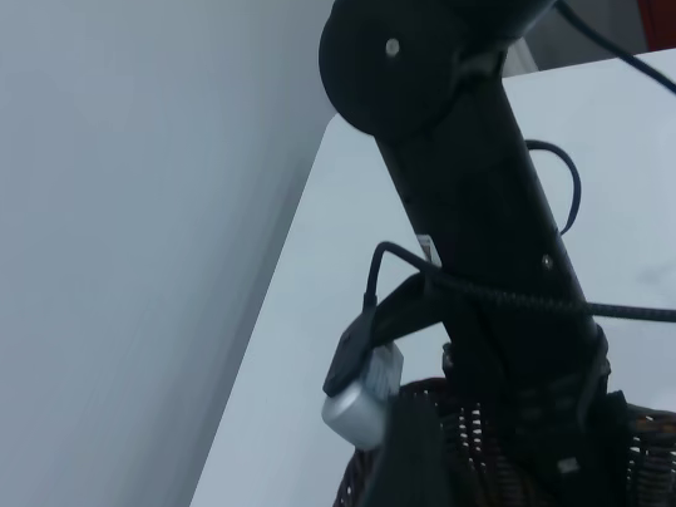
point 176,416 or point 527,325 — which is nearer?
point 527,325

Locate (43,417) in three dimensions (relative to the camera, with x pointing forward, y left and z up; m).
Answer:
(0.691, 0.267, -0.149)

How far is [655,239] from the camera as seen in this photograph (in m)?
0.664

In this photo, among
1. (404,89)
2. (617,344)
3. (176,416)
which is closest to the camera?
(404,89)

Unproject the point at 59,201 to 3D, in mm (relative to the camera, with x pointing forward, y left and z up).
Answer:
(704, 254, 48)

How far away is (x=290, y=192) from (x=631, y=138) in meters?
0.449

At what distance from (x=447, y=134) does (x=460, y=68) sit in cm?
3.0

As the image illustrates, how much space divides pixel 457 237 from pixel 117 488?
0.556 metres

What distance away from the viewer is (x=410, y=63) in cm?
30.9

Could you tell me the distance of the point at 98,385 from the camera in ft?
2.454

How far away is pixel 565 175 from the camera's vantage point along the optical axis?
2.433 feet

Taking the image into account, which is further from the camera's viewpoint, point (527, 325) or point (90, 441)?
point (90, 441)

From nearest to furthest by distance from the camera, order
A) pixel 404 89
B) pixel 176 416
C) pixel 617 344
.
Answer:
pixel 404 89 < pixel 617 344 < pixel 176 416

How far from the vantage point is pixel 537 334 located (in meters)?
0.373

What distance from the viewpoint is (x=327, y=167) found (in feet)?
2.997

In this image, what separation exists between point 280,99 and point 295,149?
6.9 cm

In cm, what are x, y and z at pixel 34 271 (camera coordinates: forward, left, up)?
(68.1, 26.9, -1.6)

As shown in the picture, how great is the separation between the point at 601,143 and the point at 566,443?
1.365 feet

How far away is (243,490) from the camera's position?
740 mm

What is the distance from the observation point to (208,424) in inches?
34.80

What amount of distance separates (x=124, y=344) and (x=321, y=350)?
20.1cm

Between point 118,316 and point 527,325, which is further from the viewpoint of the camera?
point 118,316

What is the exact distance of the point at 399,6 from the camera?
30.4cm
